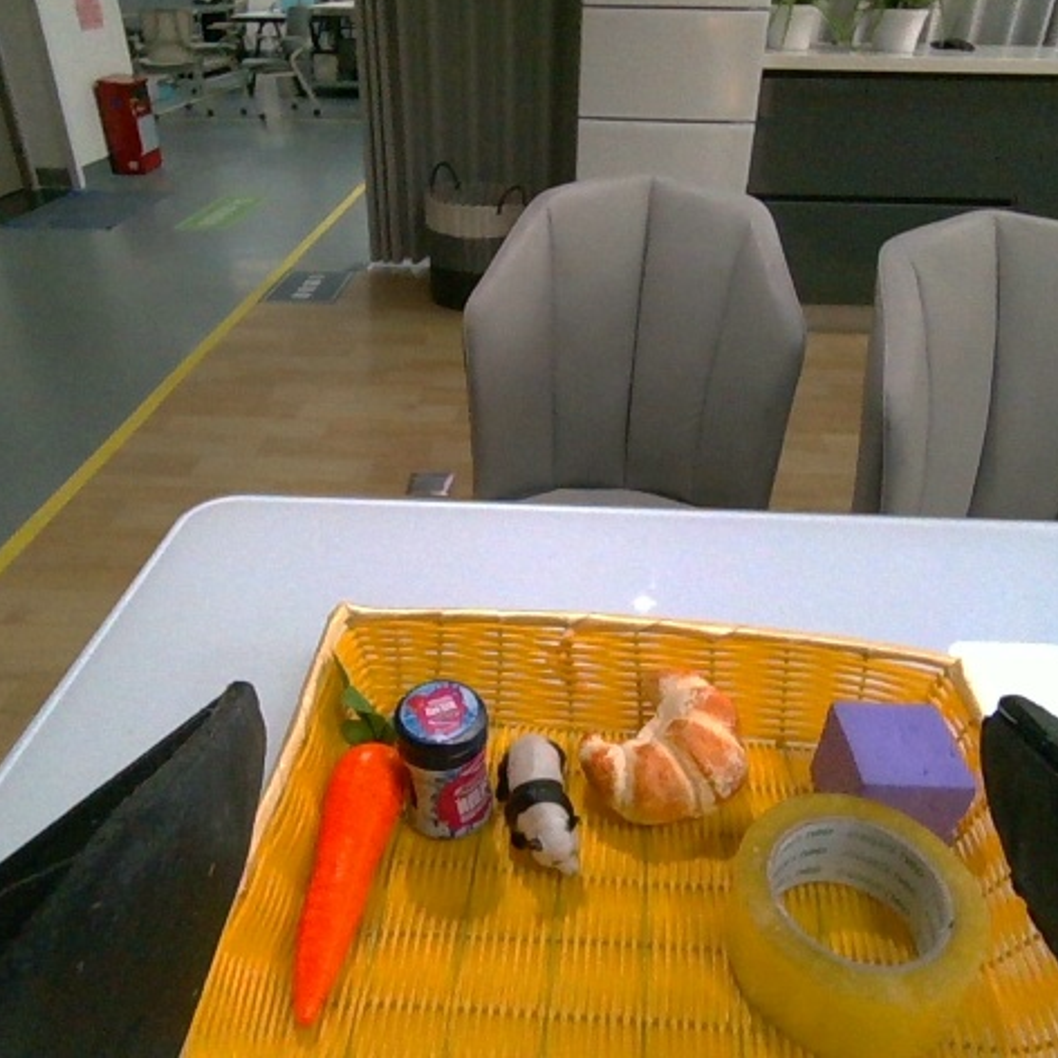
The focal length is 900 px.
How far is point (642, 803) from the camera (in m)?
0.48
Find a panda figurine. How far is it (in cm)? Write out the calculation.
Position in the image: (541, 817)
Opposite edges: (522, 736), (550, 865)
Size in the image = sqrt((550 - 522)^2 + (865 - 736)^2) = 132 px
Actual size ≈ 7.2 cm
Depth = focal length * actual size / size in the image = 900 * 7.2 / 132 = 49.1 cm
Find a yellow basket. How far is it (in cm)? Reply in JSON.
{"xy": [485, 956], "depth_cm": 43.1}
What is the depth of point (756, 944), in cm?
39.6
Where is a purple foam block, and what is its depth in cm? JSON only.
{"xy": [888, 754], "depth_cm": 46.5}
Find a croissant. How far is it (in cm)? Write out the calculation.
Position in the image: (684, 760)
Opposite edges: (610, 805), (731, 705)
Size in the image = sqrt((731 - 610)^2 + (805 - 705)^2) = 157 px
Actual size ≈ 8.9 cm
Depth = focal length * actual size / size in the image = 900 * 8.9 / 157 = 51.0 cm
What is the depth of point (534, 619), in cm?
54.7
